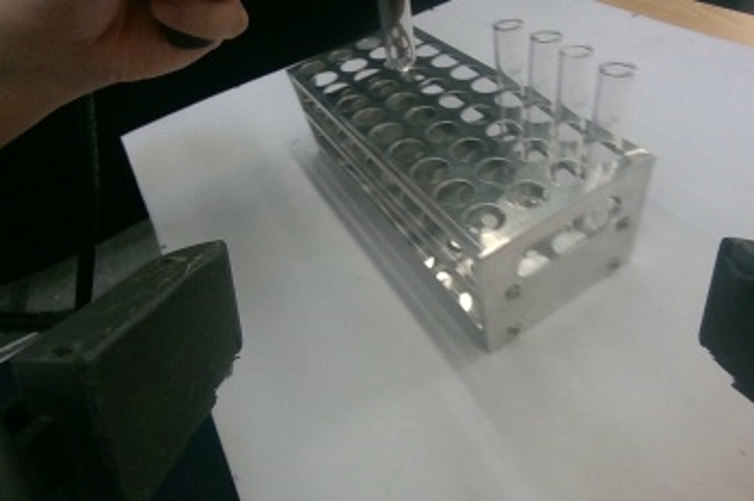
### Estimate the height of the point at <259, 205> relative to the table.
Its height is 0.0in.

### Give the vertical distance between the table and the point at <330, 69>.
Its height is 2.8in.

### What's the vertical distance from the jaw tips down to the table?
I'd estimate 5.0in.

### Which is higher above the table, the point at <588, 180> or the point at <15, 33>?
The point at <15, 33> is higher.

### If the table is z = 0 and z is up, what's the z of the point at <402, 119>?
It's 2.9in up.

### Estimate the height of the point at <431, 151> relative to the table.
Its height is 2.9in.

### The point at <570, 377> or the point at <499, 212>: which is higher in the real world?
The point at <499, 212> is higher.

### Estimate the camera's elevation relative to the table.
The camera is at 8.5in.

